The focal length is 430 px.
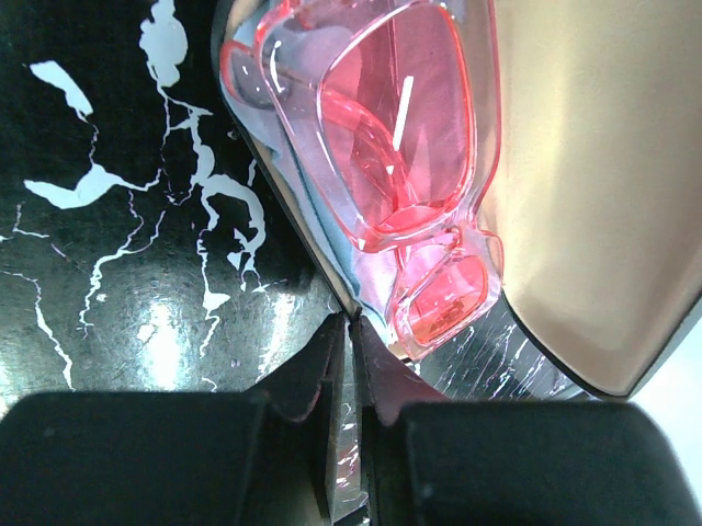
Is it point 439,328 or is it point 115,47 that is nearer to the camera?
point 115,47

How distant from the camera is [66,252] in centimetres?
9.6

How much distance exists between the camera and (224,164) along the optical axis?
0.340ft

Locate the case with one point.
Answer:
(581, 197)

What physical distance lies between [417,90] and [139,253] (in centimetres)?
8.1

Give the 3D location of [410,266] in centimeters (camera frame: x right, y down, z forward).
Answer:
(1.8, 0.0, 13.5)

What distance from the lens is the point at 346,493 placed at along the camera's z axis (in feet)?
0.99

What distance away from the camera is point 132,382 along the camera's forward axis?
5.15 inches

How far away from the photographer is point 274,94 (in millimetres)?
91

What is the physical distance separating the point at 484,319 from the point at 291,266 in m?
0.15

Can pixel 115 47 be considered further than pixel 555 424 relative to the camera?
Yes

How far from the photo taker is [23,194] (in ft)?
0.28

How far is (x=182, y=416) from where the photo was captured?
3.5cm

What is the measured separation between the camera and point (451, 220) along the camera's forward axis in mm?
128

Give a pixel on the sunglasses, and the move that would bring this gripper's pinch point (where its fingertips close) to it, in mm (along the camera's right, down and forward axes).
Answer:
(400, 164), offset (15, -47, -34)

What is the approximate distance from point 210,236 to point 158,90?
39 mm

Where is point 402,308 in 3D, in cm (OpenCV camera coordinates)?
(1.7, 1.4, 14.7)

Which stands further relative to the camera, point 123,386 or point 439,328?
point 439,328

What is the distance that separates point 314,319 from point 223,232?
0.06 meters
